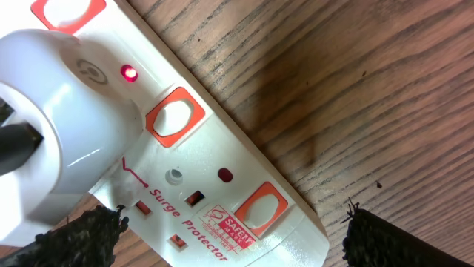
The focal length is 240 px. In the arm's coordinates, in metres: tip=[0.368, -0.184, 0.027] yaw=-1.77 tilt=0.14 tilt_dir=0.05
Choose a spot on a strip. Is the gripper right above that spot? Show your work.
Strip: at (221, 185)
Spot straight below the gripper: (235, 207)
Gap right in the image: about -0.006 m
Gap up in the image: about 0.011 m
Image right, in the arm's axes = (cos(yaw), sin(yaw)) = (cos(-1.77), sin(-1.77)) = (-0.198, -0.980)
Image up, in the arm's axes = (-sin(yaw), cos(yaw)) = (0.980, -0.198)
Move = gap right * image right + gap up * image up = -0.006 * (-0.198, -0.980) + 0.011 * (0.980, -0.198) = (0.012, 0.004) m
Goal = tip + move = (0.368, -0.184) + (0.012, 0.004) = (0.380, -0.180) m
Distance to move = sqrt(0.012^2 + 0.004^2) = 0.013 m
Lined up (within 0.02 m)? 0.013 < 0.02, so yes
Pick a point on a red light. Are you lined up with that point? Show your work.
Red light: at (130, 73)
Spot straight below the gripper: (235, 207)
Gap right in the image: about -0.040 m
Gap up in the image: about 0.056 m
Image right, in the arm's axes = (cos(yaw), sin(yaw)) = (cos(-1.77), sin(-1.77)) = (-0.198, -0.980)
Image up, in the arm's axes = (-sin(yaw), cos(yaw)) = (0.980, -0.198)
Move = gap right * image right + gap up * image up = -0.040 * (-0.198, -0.980) + 0.056 * (0.980, -0.198) = (0.063, 0.028) m
Goal = tip + move = (0.368, -0.184) + (0.063, 0.028) = (0.431, -0.156) m
Distance to move = sqrt(0.063^2 + 0.028^2) = 0.069 m
Lined up (within 0.02 m)? 0.069 >= 0.02, so no
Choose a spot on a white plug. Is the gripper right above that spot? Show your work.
White plug: at (60, 127)
Spot straight below the gripper: (235, 207)
Gap right in the image: about -0.044 m
Gap up in the image: about 0.044 m
Image right, in the arm's axes = (cos(yaw), sin(yaw)) = (cos(-1.77), sin(-1.77)) = (-0.198, -0.980)
Image up, in the arm's axes = (-sin(yaw), cos(yaw)) = (0.980, -0.198)
Move = gap right * image right + gap up * image up = -0.044 * (-0.198, -0.980) + 0.044 * (0.980, -0.198) = (0.052, 0.034) m
Goal = tip + move = (0.368, -0.184) + (0.052, 0.034) = (0.420, -0.150) m
Distance to move = sqrt(0.052^2 + 0.034^2) = 0.062 m
Lined up (within 0.02 m)? 0.062 >= 0.02, so no
